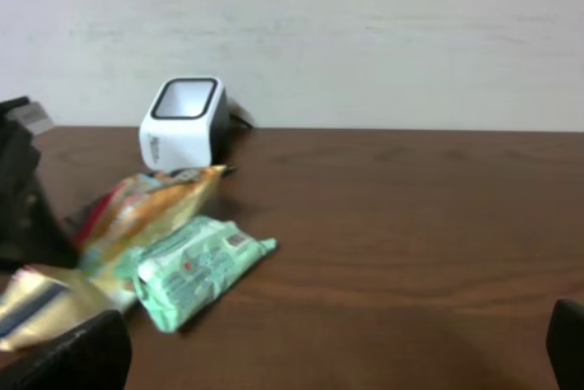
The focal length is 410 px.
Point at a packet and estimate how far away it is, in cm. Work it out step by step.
Location: (182, 270)
Opposite edges: (140, 299), (236, 226)
Size in the image = sqrt((236 - 140)**2 + (299 - 226)**2) = 121 px
Actual size ~ 9.8 cm
Depth = focal length * actual size / size in the image = 410 * 9.8 / 121 = 33.2 cm
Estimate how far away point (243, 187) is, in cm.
47.4
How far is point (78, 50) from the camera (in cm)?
59.3
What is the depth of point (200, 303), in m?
0.30
